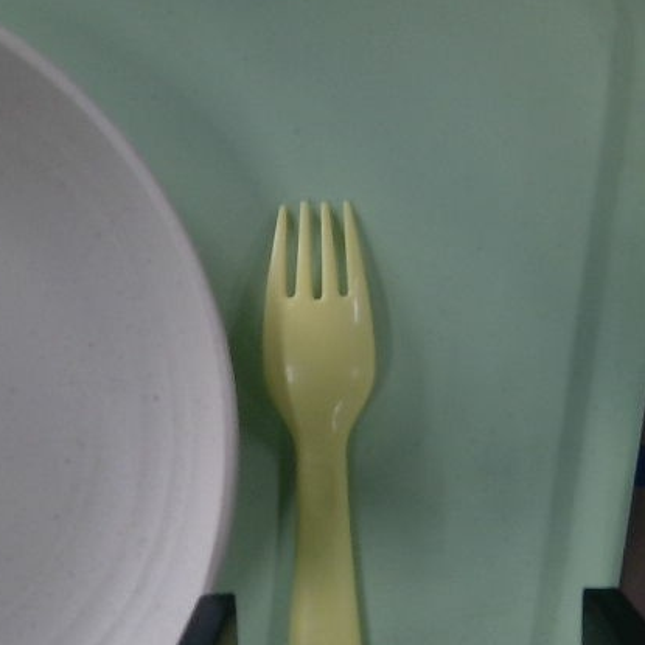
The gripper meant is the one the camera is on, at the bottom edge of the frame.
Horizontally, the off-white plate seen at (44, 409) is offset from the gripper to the left.
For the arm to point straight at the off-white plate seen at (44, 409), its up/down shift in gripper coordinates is 44 millimetres up.
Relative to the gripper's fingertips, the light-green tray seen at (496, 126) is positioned 22 millimetres to the right, 113 millimetres up and 26 millimetres forward.
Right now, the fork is 68 millimetres from the gripper tips.
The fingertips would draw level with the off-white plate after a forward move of 19 millimetres.
